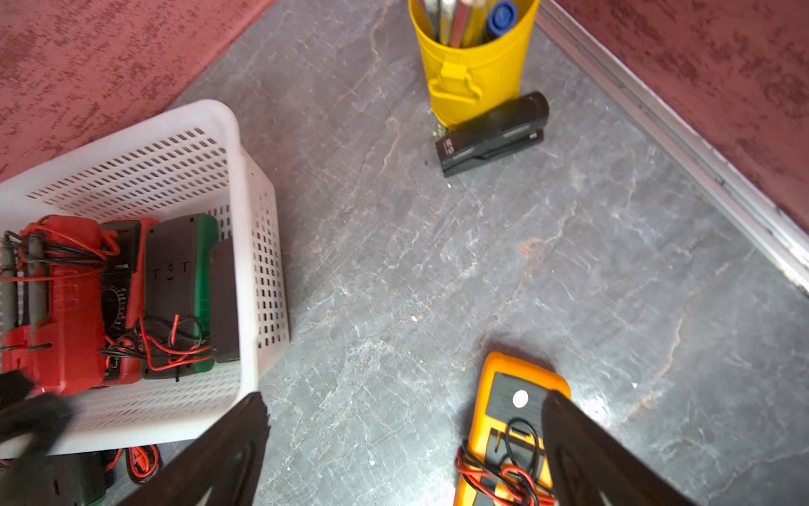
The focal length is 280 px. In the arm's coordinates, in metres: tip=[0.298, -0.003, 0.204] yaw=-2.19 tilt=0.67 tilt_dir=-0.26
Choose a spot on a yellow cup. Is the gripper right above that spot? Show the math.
Yellow cup: pixel (472, 74)
Going straight down, the gripper lands at: (453, 335)
Error right in the image: about 0.026 m
Error up in the image: about 0.187 m
Image right, in the arm's axes = (cos(yaw), sin(yaw)) = (cos(-2.19), sin(-2.19)) = (-0.580, -0.814)
Image up, in the arm's axes = (-sin(yaw), cos(yaw)) = (0.814, -0.580)
Move = error right * image right + error up * image up = 0.026 * (-0.580, -0.814) + 0.187 * (0.814, -0.580) = (0.137, -0.130) m
Goal = tip + move = (0.298, -0.003) + (0.137, -0.130) = (0.435, -0.133) m
Distance to move = sqrt(0.137^2 + (-0.130)^2) = 0.189 m
Lined up (within 0.02 m)? 0.189 >= 0.02, so no
